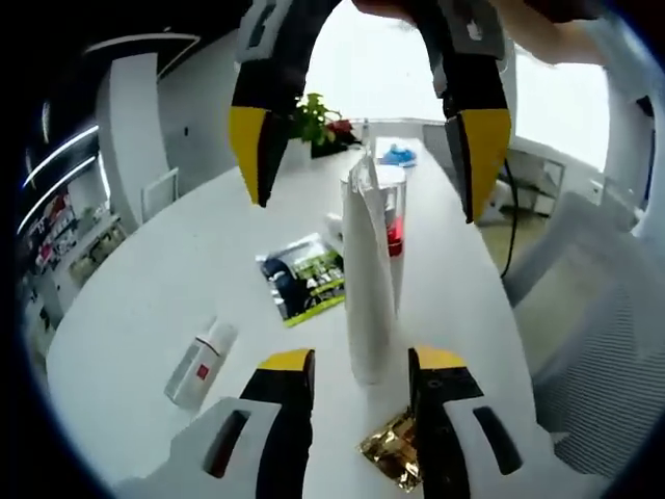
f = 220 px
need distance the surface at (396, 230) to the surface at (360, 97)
88.3 inches
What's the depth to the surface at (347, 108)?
72.5 inches
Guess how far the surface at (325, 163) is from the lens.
34.0 inches
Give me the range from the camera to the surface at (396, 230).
5.4 inches
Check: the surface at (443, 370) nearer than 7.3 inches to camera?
yes
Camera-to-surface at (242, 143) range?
3.1 inches
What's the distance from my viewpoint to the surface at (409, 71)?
60.2 inches
